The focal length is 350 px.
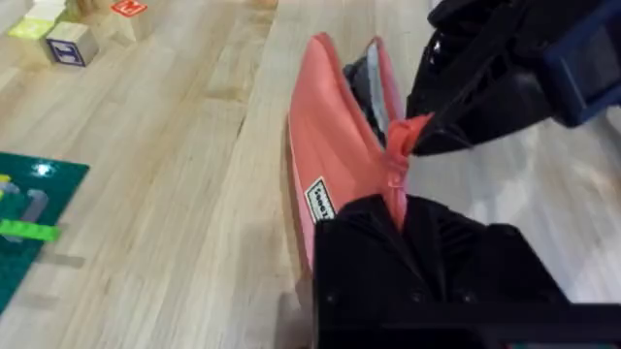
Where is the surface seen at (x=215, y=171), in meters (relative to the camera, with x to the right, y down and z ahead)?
(-0.081, -0.006, 0.313)

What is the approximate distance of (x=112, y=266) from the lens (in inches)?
9.99

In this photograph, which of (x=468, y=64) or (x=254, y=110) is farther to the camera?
(x=254, y=110)

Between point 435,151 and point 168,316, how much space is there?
0.201 m

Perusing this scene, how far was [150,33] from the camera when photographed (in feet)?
1.356

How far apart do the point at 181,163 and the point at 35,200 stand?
114mm

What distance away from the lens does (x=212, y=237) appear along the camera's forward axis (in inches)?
10.88

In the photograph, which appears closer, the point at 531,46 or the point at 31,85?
the point at 531,46

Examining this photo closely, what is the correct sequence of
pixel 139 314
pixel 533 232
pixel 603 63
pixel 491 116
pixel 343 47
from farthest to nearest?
pixel 343 47 → pixel 533 232 → pixel 139 314 → pixel 491 116 → pixel 603 63

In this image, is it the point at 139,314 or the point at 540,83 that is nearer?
the point at 540,83

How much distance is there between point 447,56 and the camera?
0.562 ft

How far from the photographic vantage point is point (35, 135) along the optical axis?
12.23 inches

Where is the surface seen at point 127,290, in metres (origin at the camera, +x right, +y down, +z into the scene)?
(-0.125, 0.078, 0.245)

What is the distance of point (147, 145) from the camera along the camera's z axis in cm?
31.9

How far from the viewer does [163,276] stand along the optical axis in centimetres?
25.4

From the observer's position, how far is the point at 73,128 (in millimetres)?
320

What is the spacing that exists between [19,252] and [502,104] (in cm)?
31.0

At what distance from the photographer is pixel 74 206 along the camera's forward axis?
10.90 inches

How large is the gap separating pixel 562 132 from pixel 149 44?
19.00 inches

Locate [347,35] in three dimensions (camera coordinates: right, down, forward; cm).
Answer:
(5.3, -18.7, 46.3)

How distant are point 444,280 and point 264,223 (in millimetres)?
190

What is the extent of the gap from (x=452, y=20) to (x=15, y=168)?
33.6 cm

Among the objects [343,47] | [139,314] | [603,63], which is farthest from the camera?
[343,47]
